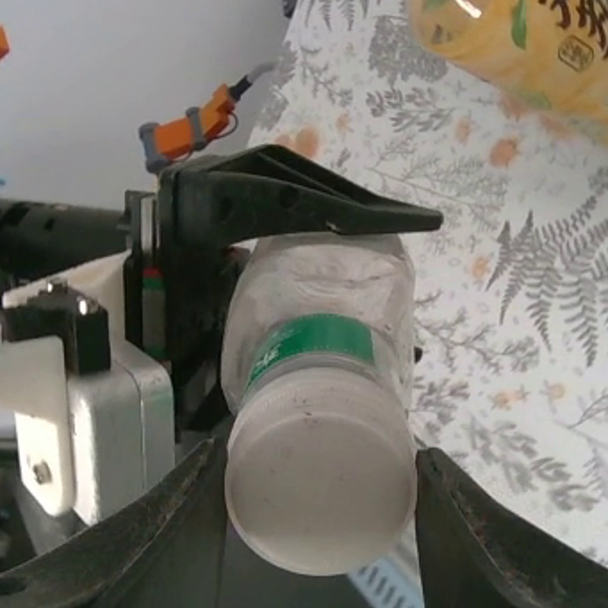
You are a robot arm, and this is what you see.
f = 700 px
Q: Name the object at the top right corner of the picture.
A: A bottle with a yellow wrapper
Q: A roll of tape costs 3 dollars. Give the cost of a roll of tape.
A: A roll of tape costs 3 dollars.
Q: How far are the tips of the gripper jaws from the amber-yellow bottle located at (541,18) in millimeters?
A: 249
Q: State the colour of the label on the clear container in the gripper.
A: The label is green.
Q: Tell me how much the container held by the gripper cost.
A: I can't tell what it cost from a photo.
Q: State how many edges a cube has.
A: A cube has 12 edges.
